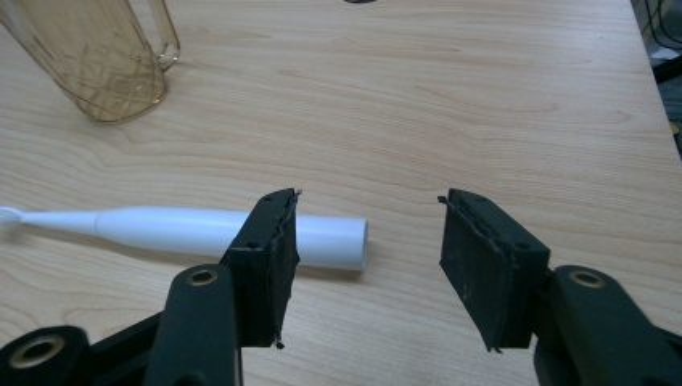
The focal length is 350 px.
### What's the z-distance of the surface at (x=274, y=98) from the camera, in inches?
10.8 in

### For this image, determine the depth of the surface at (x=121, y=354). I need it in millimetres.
61 mm

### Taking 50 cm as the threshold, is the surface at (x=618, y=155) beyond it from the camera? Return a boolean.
false

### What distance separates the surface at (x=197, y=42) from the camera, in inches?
13.6 in

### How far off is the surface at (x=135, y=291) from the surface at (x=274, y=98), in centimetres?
16.5 cm

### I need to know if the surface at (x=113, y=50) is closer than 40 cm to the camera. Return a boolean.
true

